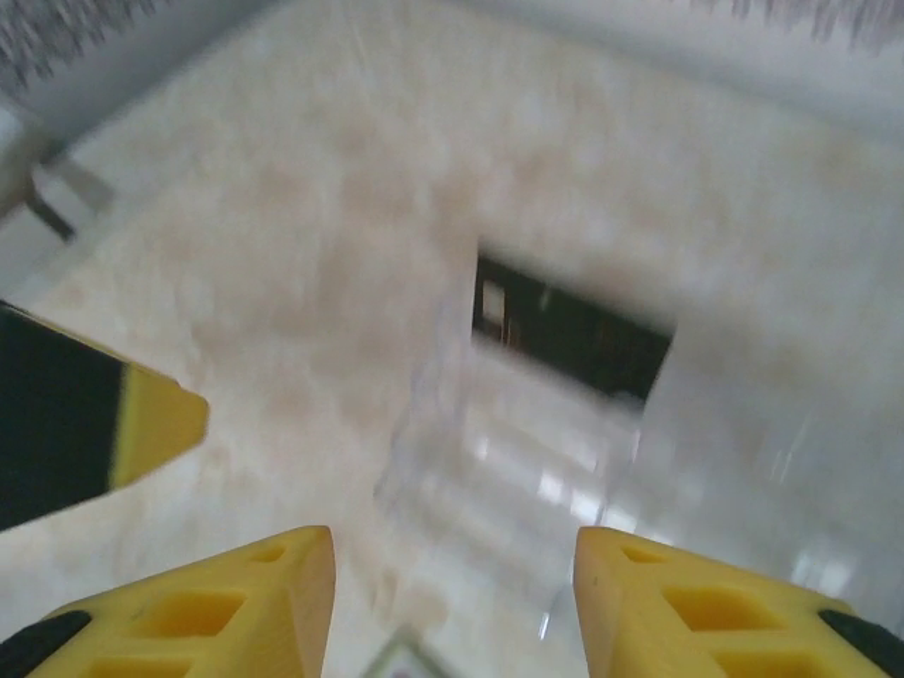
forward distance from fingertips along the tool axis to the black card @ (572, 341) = 136 millimeters.
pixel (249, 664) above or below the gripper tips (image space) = Below.
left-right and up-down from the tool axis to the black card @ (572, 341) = 49 millimeters right; 25 millimeters down.
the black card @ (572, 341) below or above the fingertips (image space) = Above.
